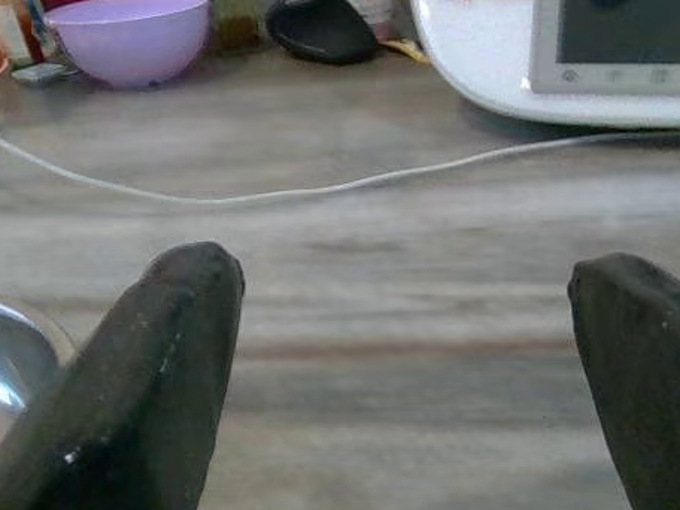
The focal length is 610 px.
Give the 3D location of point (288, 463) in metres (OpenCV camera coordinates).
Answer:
(-0.015, 0.060, 0.175)

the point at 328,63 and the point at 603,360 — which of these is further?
the point at 328,63

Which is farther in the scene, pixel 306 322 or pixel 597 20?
pixel 597 20

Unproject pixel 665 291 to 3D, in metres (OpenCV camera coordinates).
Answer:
(0.042, 0.005, 0.077)

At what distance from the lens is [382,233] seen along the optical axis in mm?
282

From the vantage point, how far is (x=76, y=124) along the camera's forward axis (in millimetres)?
462

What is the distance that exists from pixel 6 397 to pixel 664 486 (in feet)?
0.600

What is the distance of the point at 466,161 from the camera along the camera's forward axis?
0.340 meters

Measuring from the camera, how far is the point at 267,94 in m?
0.484

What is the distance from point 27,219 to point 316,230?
16.2 centimetres

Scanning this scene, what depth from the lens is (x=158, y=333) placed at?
0.069 meters

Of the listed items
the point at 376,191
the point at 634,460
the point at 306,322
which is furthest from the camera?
the point at 376,191

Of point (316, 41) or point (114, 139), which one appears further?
point (316, 41)

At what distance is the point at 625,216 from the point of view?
0.905 feet

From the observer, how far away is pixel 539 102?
1.117 feet

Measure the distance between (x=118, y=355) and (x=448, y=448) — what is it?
13.0 cm

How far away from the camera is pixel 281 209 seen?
0.312m

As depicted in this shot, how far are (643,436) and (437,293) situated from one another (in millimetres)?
162

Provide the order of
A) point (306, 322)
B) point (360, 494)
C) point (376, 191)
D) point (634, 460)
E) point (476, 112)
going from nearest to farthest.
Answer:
point (634, 460) → point (360, 494) → point (306, 322) → point (376, 191) → point (476, 112)

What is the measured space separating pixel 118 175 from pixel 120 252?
0.098 metres

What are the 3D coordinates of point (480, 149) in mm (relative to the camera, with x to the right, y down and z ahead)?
(83, -62, 353)

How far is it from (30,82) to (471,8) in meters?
0.423

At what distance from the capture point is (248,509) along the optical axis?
0.163 m
